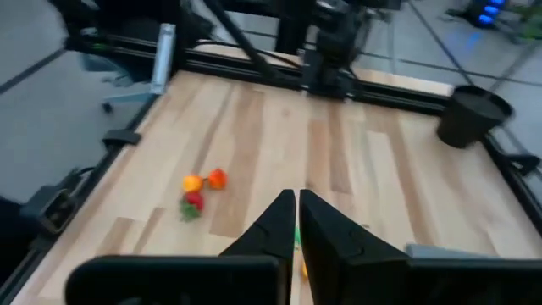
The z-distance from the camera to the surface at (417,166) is 0.54 meters.
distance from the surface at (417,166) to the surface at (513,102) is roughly 2.92 meters
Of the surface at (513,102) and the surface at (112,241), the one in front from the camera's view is the surface at (112,241).
